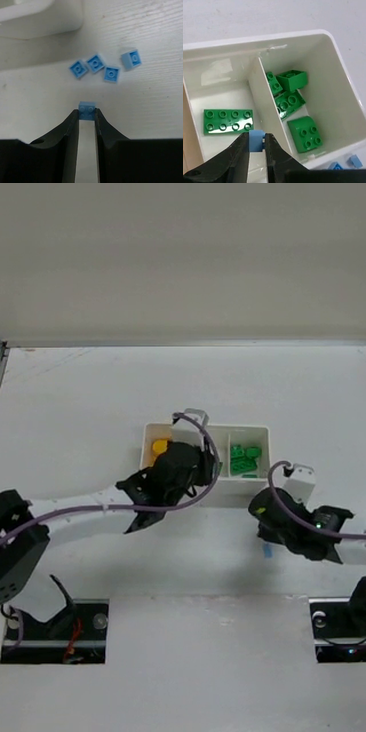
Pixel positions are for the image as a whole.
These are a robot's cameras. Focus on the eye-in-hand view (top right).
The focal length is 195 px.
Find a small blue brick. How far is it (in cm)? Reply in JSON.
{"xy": [256, 139], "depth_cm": 14.8}
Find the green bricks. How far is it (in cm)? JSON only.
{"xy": [306, 133], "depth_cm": 26.1}
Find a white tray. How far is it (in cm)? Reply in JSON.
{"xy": [346, 84], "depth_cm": 22.3}
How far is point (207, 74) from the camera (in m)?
0.226
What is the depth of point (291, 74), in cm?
28.5
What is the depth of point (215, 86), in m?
0.260
